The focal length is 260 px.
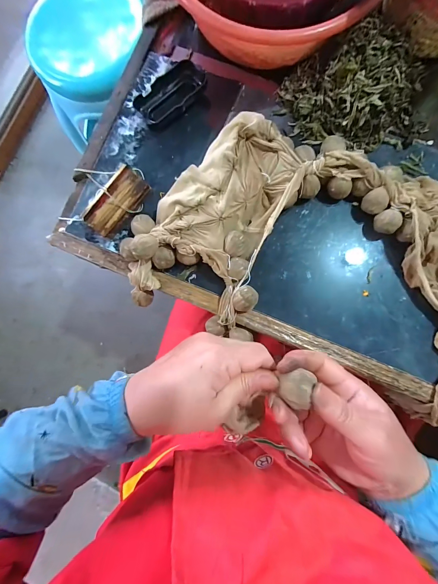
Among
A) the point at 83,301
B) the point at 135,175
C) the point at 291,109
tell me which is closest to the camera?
the point at 135,175

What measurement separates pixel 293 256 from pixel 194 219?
5.83 inches

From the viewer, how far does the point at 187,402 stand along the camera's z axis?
18.8cm

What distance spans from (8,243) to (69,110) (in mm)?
646

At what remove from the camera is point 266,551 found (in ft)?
0.570

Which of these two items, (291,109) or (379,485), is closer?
(379,485)

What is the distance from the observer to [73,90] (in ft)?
2.197

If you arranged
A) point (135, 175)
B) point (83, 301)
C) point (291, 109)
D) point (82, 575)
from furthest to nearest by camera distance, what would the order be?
point (83, 301)
point (291, 109)
point (135, 175)
point (82, 575)

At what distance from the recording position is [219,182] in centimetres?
34.7

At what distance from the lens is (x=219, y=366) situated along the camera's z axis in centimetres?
19.9

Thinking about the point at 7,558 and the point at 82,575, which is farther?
the point at 7,558

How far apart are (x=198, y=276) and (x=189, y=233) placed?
6.0cm

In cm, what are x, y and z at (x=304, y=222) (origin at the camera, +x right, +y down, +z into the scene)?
(12.2, -9.8, 37.0)

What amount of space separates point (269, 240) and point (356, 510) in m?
0.298

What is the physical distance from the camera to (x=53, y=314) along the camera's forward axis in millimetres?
1026

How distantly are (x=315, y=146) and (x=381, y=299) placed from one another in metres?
0.240

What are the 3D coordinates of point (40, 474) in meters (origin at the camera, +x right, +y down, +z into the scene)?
(-0.130, 0.133, 0.190)

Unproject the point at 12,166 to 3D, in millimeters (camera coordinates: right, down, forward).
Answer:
(-850, -518, 1073)

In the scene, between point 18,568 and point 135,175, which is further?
point 135,175

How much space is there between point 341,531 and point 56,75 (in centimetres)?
96.8

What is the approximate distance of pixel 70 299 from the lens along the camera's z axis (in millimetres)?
1018

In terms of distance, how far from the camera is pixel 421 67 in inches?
14.60

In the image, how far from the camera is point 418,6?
0.331 meters
